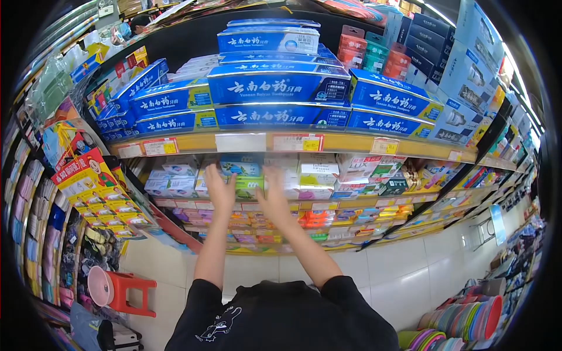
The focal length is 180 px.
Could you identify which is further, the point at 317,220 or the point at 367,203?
the point at 317,220

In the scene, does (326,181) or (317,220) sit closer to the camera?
(326,181)

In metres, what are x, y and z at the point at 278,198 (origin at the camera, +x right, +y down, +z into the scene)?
(0.002, 0.050, 0.418)

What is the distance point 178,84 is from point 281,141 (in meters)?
0.220

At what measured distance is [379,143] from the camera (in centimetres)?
32.6

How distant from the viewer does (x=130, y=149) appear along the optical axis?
0.309 m

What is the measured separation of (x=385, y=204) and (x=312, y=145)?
42.7 centimetres

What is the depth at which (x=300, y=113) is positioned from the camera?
0.288 meters

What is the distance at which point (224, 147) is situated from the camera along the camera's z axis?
332 mm

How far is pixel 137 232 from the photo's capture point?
0.485 m

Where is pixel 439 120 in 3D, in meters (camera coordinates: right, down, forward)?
(0.372, -0.130, 0.269)

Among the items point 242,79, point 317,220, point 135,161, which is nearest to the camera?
point 242,79

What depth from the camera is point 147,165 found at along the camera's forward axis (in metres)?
0.552

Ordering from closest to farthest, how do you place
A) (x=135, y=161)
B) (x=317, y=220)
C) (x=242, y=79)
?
(x=242, y=79) → (x=135, y=161) → (x=317, y=220)

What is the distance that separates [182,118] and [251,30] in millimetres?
215

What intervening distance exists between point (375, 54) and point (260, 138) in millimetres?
317

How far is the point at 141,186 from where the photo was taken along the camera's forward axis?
0.470 metres

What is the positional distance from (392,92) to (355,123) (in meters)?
0.095

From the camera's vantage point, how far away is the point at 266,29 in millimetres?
252

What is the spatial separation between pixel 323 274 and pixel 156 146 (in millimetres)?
480

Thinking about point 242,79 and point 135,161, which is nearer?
point 242,79

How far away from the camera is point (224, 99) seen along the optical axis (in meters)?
0.258

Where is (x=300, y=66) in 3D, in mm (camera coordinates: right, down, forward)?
(35, -170, 237)
